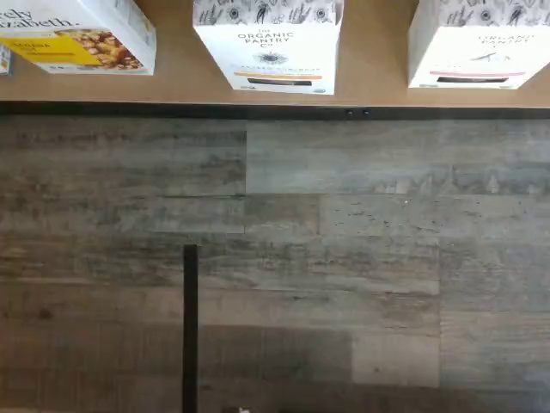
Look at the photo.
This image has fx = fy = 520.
Between the white box seen at (268, 47) and the surface at (503, 126), the greater distance from the camera belongs to the surface at (503, 126).
Measured in 3D, the distance from the white box seen at (268, 47) to the surface at (503, 126) is 34.4 cm.
In the real scene, the surface at (401, 374) and the surface at (507, 367) are separated by 12.6 cm, point to point.
